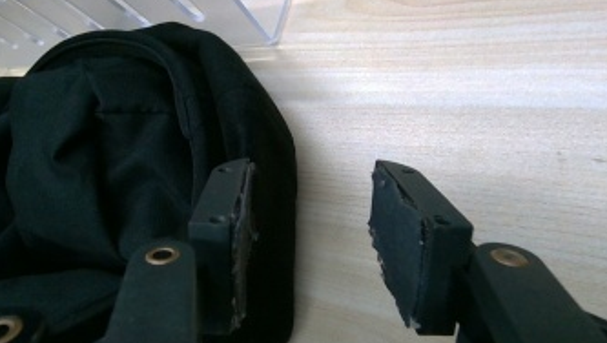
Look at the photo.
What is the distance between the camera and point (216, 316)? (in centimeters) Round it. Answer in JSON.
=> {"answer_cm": 7}
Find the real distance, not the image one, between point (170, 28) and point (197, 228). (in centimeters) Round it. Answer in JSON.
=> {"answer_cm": 14}
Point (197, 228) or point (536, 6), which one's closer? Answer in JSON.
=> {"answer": "point (197, 228)"}
